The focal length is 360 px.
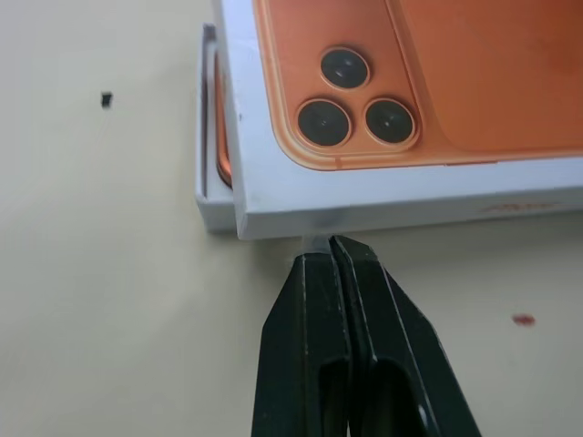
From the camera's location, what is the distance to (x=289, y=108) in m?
0.094

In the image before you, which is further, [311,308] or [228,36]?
[228,36]

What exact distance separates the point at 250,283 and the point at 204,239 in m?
0.024

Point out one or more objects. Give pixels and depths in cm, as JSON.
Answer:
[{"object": "white box", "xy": [207, 172], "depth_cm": 12.5}]

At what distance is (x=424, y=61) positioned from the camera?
0.108 metres

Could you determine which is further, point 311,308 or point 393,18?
point 393,18

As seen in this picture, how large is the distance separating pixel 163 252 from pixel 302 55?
0.274 feet

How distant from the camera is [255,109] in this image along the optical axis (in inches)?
3.64

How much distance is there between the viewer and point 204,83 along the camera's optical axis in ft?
0.462

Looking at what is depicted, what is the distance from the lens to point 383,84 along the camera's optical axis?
0.103 metres

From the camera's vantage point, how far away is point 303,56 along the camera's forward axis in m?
0.101

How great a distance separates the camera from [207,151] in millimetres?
129

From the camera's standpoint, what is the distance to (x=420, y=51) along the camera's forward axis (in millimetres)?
109

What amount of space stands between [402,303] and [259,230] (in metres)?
0.039

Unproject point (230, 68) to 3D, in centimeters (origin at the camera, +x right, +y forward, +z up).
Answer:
(-1.7, 9.7, 4.1)

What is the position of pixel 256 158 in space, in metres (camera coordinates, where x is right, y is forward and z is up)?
(-0.009, 0.087, 0.015)

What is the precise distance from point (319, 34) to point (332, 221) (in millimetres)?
57

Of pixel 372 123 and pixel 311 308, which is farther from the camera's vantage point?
pixel 372 123
